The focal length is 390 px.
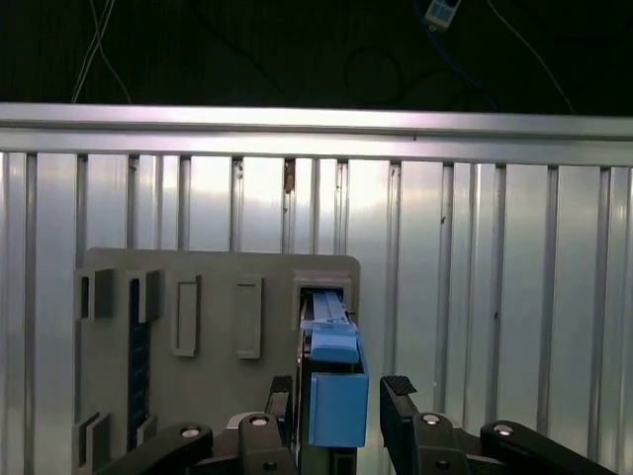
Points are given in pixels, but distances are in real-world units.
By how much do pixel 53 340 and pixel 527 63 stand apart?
1.286m

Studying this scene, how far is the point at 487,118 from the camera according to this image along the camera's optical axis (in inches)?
11.48

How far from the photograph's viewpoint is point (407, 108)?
111.7 cm

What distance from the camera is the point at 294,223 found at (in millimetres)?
302

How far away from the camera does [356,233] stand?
298 mm

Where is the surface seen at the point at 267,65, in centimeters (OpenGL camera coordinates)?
(-13.3, 50.4, -112.0)

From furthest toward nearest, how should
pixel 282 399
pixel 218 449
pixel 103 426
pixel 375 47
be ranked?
pixel 375 47, pixel 103 426, pixel 282 399, pixel 218 449

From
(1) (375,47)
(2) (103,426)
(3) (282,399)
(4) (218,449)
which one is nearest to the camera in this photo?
(4) (218,449)

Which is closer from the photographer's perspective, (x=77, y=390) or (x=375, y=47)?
(x=77, y=390)

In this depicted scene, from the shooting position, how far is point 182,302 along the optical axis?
0.284 meters

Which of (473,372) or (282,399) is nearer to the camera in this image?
(282,399)

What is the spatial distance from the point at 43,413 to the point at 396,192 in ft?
1.062

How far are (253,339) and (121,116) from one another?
0.196m

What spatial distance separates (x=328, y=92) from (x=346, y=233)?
0.921m

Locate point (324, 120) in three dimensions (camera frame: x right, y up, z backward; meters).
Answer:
(0.008, 0.091, -0.294)

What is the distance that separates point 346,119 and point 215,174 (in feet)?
0.353

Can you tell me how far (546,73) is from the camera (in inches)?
43.73

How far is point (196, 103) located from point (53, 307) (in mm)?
958

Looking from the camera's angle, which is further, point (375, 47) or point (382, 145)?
point (375, 47)

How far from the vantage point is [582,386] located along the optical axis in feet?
0.970

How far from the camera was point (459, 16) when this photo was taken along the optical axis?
110.4 cm

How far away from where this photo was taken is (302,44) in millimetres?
1115

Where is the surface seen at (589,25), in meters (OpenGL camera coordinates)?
(0.786, 0.617, -1.107)
